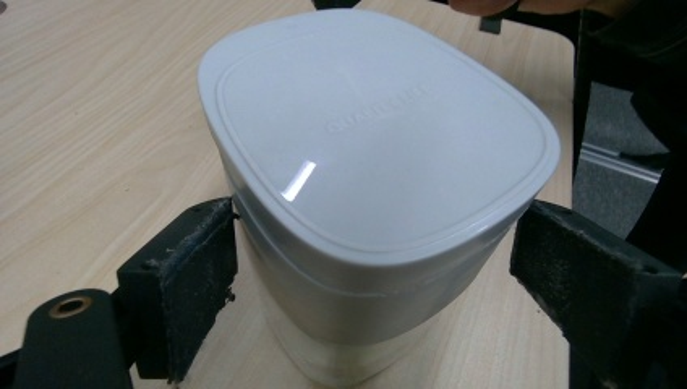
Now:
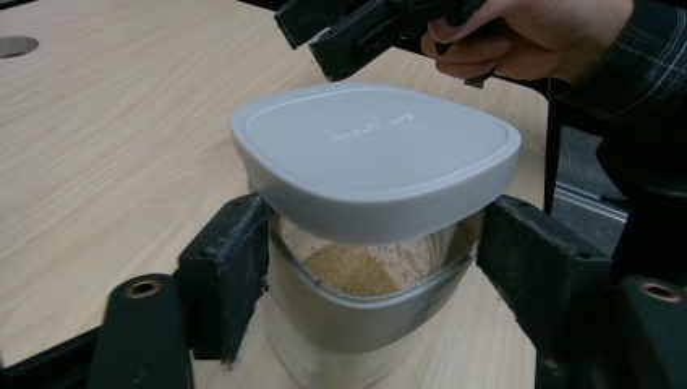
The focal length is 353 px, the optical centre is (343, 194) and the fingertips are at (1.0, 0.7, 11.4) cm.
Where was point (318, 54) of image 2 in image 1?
out of view
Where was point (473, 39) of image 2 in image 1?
out of view
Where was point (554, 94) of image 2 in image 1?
[589, 31]
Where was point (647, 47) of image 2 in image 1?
out of view
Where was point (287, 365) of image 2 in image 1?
[288, 351]
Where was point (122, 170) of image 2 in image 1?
[102, 141]
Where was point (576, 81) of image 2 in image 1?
[615, 13]
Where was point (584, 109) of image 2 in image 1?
[622, 47]
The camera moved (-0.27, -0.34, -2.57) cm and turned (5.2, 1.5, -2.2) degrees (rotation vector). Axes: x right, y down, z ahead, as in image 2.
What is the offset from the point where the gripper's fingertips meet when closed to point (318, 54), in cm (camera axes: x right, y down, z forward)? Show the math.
Same point in image 1: out of view, so can't triangulate
Depth by eye ≈ 16.4 cm
Right of the camera = (x − centre x) × depth / focal length = (318 − 343) × 16.4 / 353 = -1.2 cm
Down from the camera = (y − centre y) × depth / focal length = (54 − 194) × 16.4 / 353 = -6.5 cm
From the fingertips = (right, down, depth) − fingertips = (-1.2, -6.5, 16.4) − (1.0, 0.7, 11.4) = (-2.2, -7.2, 5.0) cm
Between the fingers? no
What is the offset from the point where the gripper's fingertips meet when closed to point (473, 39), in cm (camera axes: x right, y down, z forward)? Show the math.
Same point in image 1: out of view, so can't triangulate
Depth by eye ≈ 22.4 cm
Right of the camera = (x − centre x) × depth / focal length = (473 − 343) × 22.4 / 353 = 8.2 cm
Down from the camera = (y − centre y) × depth / focal length = (39 − 194) × 22.4 / 353 = -9.8 cm
From the fingertips = (right, down, depth) − fingertips = (8.2, -9.8, 22.4) − (1.0, 0.7, 11.4) = (7.2, -10.5, 11.0) cm
Between the fingers? no
